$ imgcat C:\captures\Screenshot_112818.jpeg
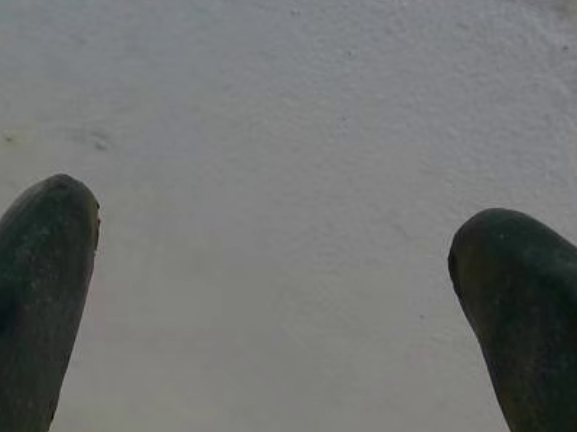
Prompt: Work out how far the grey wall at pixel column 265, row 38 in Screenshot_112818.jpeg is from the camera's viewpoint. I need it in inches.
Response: Roughly 10.4 inches.

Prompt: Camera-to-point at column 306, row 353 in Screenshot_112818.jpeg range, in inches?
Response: Roughly 15.0 inches.

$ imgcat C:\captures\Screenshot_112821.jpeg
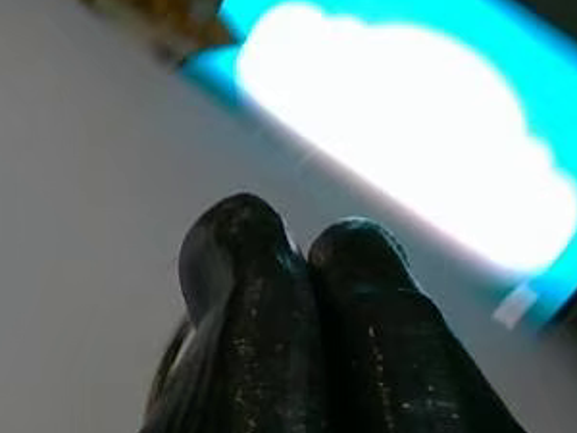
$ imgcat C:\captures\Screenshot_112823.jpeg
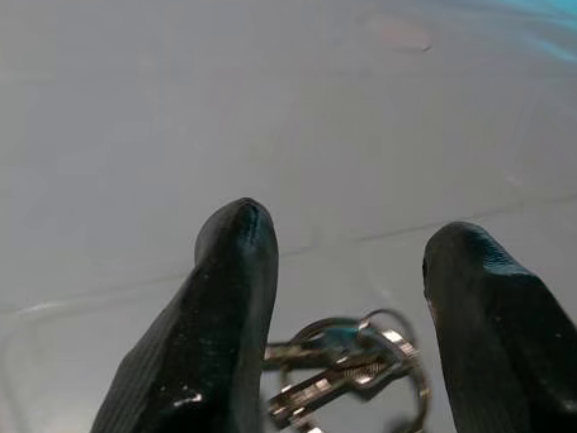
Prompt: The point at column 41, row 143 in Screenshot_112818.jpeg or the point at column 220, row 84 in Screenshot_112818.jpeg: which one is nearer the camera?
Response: The point at column 220, row 84 in Screenshot_112818.jpeg.

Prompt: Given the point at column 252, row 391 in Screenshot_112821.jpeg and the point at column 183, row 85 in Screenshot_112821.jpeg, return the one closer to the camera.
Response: The point at column 252, row 391 in Screenshot_112821.jpeg.

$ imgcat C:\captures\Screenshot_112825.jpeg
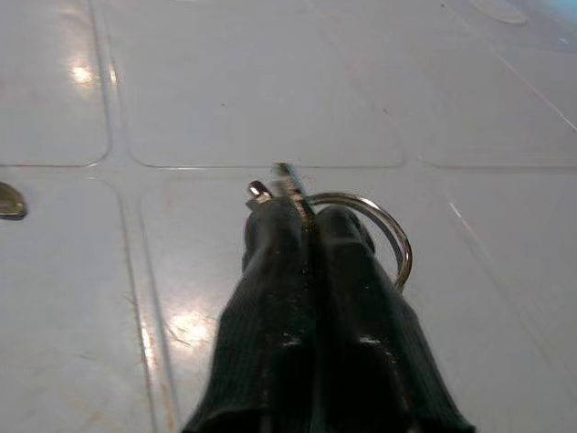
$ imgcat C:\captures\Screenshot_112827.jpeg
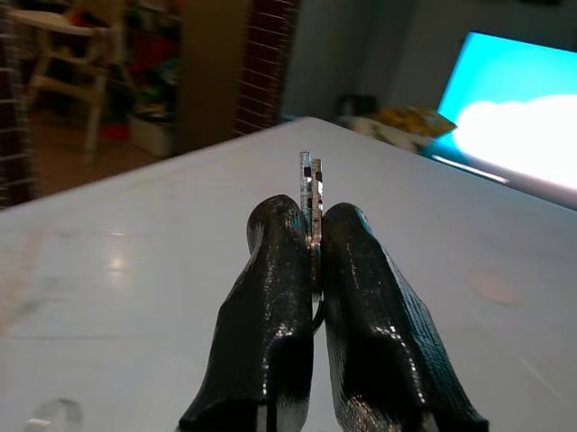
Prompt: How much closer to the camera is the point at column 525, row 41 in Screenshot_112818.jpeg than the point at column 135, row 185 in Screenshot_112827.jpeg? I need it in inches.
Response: 7.6 inches.

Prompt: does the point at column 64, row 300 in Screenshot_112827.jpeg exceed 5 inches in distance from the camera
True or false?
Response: True.

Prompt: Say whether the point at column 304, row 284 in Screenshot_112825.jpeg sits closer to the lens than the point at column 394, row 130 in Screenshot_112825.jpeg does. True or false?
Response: True.

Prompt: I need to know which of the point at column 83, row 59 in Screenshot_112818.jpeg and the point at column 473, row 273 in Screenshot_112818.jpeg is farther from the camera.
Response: The point at column 83, row 59 in Screenshot_112818.jpeg.

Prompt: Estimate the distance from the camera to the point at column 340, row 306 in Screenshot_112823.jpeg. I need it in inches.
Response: Roughly 6.3 inches.

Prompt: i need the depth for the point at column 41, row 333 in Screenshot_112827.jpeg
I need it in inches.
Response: Roughly 8.8 inches.

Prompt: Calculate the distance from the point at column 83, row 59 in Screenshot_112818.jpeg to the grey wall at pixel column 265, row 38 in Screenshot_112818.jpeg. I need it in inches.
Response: Roughly 4.4 inches.

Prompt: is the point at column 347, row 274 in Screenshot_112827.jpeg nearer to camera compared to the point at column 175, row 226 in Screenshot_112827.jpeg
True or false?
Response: True.

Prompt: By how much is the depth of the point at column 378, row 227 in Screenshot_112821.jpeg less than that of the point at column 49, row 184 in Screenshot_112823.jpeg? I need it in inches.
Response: 2.4 inches.

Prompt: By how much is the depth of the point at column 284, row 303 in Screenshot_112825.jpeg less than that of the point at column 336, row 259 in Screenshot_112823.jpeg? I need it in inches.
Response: 4.4 inches.

